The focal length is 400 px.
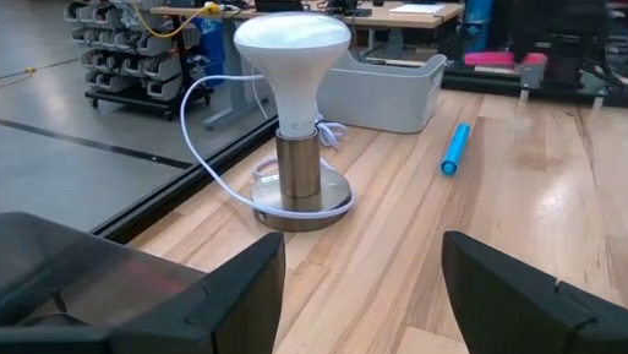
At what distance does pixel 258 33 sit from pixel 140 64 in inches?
122.08

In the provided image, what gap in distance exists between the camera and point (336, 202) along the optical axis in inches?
15.15

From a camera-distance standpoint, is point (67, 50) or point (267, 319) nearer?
point (267, 319)

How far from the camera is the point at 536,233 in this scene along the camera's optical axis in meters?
0.345

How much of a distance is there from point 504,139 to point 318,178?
289 millimetres

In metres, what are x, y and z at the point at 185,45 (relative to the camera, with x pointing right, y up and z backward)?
(-0.985, 1.009, -3.110)

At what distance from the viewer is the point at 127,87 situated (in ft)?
10.818

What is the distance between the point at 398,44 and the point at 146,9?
1.722 m

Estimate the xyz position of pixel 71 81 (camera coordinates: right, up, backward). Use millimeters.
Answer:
(-2449, 966, -4116)

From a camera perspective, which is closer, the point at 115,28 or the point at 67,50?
the point at 115,28

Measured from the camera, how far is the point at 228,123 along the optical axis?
299.2cm

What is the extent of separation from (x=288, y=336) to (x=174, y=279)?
9.3cm

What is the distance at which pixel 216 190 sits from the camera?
438 mm

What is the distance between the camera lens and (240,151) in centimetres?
50.8

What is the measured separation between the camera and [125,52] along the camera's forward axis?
2975mm

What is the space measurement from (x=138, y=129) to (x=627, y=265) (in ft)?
10.245

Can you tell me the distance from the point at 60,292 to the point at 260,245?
10.04 inches

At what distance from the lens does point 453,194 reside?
0.407 metres

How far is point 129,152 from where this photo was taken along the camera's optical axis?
263.5cm

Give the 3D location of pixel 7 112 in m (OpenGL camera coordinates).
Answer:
(-2.561, 0.543, -3.421)

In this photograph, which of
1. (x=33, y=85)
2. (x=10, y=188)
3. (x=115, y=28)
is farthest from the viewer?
(x=33, y=85)

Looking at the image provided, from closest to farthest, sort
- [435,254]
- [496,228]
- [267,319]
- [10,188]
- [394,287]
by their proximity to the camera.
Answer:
[267,319] → [394,287] → [435,254] → [496,228] → [10,188]

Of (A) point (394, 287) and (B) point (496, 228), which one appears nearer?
(A) point (394, 287)
